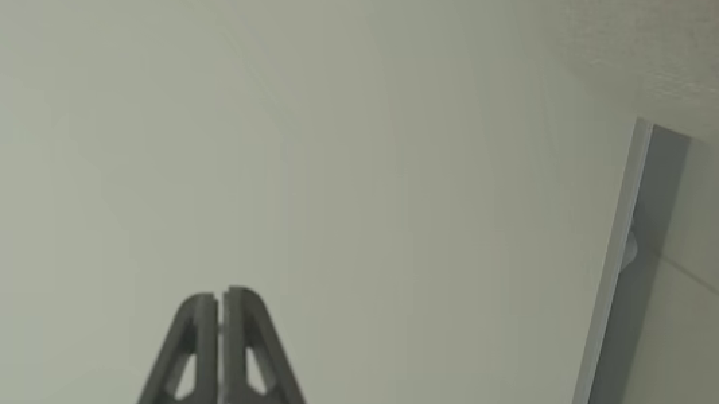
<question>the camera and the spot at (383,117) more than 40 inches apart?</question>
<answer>No</answer>
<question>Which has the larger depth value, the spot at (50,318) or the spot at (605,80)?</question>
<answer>The more distant is the spot at (50,318).</answer>
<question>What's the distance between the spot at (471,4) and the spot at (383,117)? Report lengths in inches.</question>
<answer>I get 5.3 inches.</answer>
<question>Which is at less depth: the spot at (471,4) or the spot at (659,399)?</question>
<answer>The spot at (471,4), it seems.</answer>
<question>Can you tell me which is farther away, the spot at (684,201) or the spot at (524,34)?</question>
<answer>I'd go with the spot at (684,201).</answer>
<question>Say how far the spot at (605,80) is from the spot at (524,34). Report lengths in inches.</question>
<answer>I get 14.1 inches.</answer>
